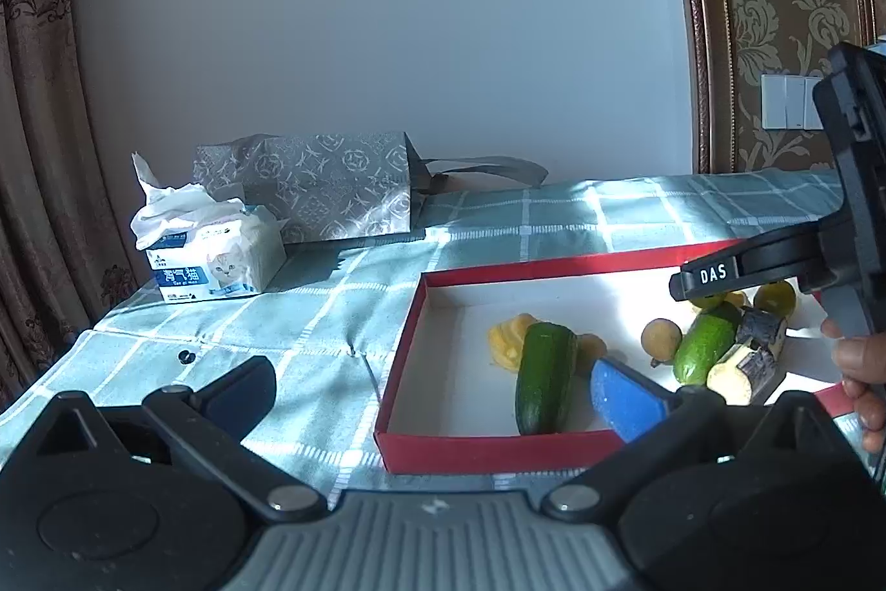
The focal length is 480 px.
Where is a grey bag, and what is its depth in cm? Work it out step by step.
Pixel: (333, 184)
Edge pixels: (319, 135), (321, 240)
Apparent size = sqrt((321 - 319)^2 + (240 - 135)^2) = 105 px
Actual size ≈ 12.2 cm
Depth = focal length * actual size / apparent size = 480 * 12.2 / 105 = 55.8 cm
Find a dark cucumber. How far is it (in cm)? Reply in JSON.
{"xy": [540, 393], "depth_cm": 24.8}
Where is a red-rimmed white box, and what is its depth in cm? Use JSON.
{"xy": [447, 402], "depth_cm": 29.2}
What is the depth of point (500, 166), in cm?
64.1
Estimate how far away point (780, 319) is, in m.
0.25
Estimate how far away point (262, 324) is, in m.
0.41
